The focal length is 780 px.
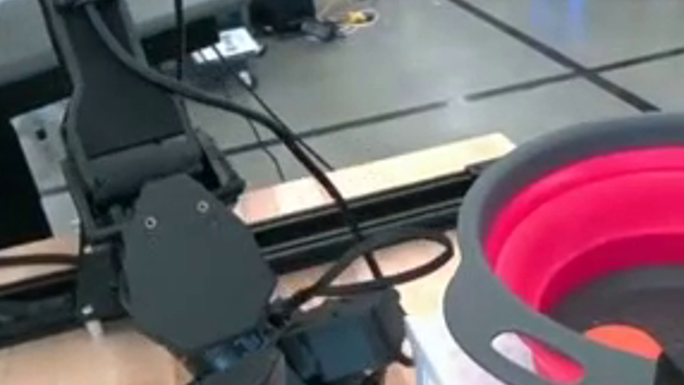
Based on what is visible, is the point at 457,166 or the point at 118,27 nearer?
the point at 118,27

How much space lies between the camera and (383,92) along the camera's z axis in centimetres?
344.4

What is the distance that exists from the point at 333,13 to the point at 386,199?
12.576 ft

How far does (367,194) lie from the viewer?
0.784 m

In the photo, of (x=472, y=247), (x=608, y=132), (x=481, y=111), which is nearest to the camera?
(x=472, y=247)

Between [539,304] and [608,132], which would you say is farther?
[608,132]

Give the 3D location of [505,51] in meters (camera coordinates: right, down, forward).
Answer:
(0.789, -0.670, 3.702)

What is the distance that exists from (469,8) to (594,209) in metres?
4.156

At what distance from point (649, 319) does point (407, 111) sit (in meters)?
2.883

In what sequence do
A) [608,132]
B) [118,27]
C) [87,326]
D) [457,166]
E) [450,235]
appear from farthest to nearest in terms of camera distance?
[457,166], [450,235], [87,326], [118,27], [608,132]

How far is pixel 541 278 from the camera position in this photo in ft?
1.170

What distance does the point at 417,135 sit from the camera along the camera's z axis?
299.2 cm

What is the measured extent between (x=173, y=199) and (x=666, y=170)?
239 millimetres

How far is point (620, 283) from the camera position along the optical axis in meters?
0.380

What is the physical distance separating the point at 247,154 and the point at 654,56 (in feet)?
6.044

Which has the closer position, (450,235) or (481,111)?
(450,235)

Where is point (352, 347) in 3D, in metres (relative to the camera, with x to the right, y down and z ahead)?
(0.006, 0.080, 0.393)

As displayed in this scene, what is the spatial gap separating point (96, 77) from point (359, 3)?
4.349 metres

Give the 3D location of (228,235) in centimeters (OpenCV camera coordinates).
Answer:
(-5.0, 2.0, 35.0)

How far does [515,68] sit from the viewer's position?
346.4 centimetres

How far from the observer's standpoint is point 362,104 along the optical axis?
3340 millimetres

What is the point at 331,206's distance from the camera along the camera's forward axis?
0.781 metres

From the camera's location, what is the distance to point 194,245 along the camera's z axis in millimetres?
344
